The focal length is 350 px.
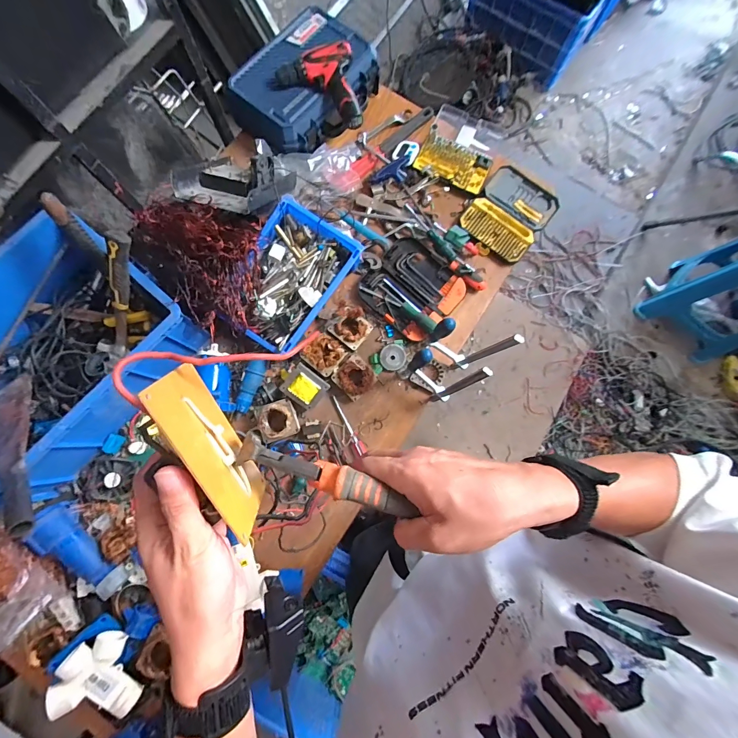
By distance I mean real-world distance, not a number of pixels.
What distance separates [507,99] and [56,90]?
2.05 metres

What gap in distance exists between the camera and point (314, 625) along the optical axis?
4.052 ft

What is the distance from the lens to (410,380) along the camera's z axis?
0.83 m

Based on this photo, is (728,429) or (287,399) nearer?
(287,399)

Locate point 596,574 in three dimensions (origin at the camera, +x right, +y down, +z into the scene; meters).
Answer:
(0.203, 0.184, 0.311)

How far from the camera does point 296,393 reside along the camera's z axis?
0.75 meters

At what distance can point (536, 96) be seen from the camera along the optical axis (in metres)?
2.04

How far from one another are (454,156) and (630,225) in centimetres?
157.7

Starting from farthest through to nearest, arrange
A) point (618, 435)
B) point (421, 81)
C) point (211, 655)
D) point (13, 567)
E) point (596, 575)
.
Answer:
point (421, 81) → point (618, 435) → point (13, 567) → point (596, 575) → point (211, 655)

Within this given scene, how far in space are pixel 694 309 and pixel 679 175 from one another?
0.74m

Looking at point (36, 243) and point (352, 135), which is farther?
point (352, 135)

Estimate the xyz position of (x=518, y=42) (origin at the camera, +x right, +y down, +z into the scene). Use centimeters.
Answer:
(80.3, -175.0, 186.7)

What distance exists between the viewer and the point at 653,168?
6.217 ft

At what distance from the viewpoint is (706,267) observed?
5.177 ft

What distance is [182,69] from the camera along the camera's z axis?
1060mm

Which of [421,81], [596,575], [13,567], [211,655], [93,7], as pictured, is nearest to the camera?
[211,655]

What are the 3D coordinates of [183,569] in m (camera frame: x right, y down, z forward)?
(-0.118, 0.128, 0.222)

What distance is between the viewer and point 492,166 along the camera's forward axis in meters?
0.94

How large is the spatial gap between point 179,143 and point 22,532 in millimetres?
1185

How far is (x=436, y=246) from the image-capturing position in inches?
34.66

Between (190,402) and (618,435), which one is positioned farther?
(618,435)

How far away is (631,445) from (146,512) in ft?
6.70

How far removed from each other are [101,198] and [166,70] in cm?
42.8
